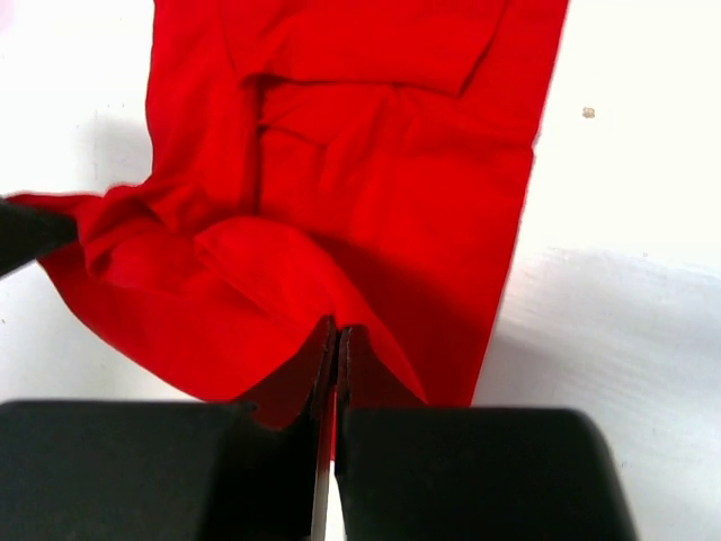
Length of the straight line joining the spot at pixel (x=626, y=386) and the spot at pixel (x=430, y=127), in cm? Roughly 15.0 cm in a straight line.
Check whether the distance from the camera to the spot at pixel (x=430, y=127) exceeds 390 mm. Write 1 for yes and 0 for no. 0
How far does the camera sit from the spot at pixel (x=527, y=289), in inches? Roughly 8.2 in.
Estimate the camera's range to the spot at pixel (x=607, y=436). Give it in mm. It's about 199 mm away.
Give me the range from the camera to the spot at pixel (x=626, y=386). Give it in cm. It's about 19.4 cm away.
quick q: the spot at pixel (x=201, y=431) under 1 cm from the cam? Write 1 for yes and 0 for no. 0
